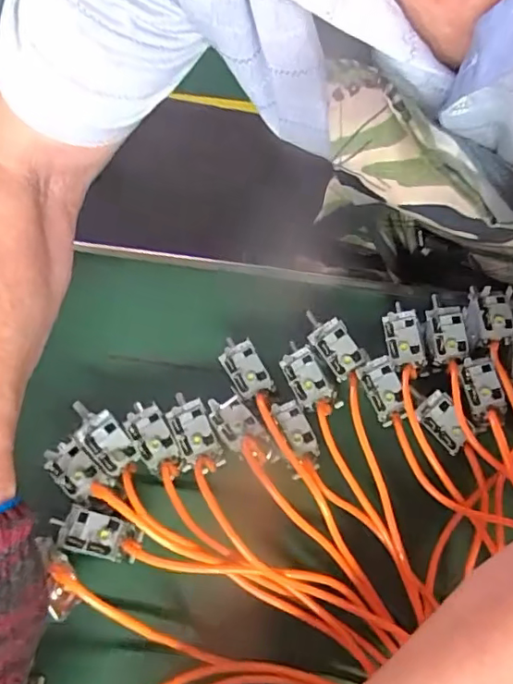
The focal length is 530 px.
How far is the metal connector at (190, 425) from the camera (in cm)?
35.7
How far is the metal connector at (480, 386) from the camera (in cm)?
36.1
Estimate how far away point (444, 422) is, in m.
0.35
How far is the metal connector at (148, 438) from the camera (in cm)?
35.1
